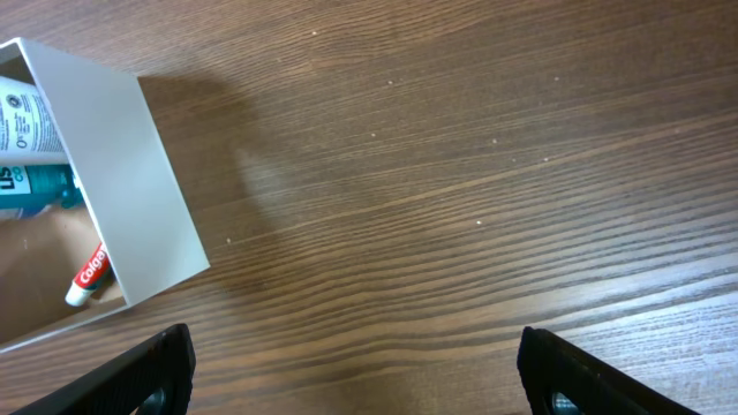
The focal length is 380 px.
The gripper is lined up with the bottle @ <29, 137> once it moves 214 mm to the left and 13 mm up.
The forward offset of the bottle @ <29, 137> from the gripper's fingertips along the gripper's pointing direction is 159 mm.
